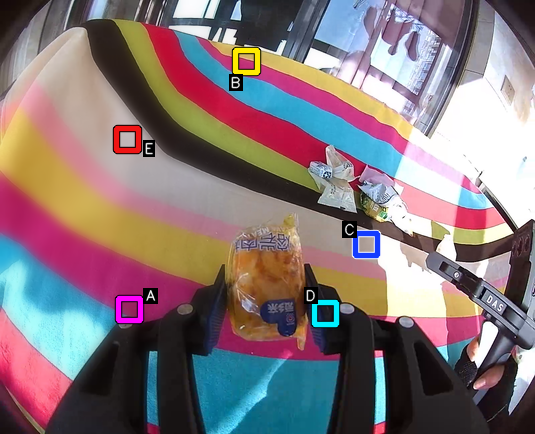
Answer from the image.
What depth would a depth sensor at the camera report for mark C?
9.2 inches
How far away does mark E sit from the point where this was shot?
6.3 inches
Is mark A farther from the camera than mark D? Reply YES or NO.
YES
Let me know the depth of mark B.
11.6 inches
